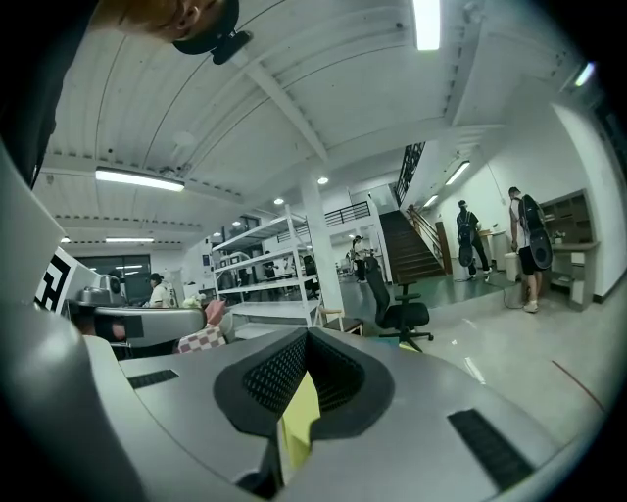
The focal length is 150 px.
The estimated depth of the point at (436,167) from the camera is 249.2 centimeters.
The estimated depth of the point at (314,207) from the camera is 212.6 centimeters.
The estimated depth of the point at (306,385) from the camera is 46.7 centimeters.
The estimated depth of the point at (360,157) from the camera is 184.5 centimeters.
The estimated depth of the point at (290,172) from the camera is 225.8 centimeters.
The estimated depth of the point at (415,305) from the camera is 142.6 centimeters.
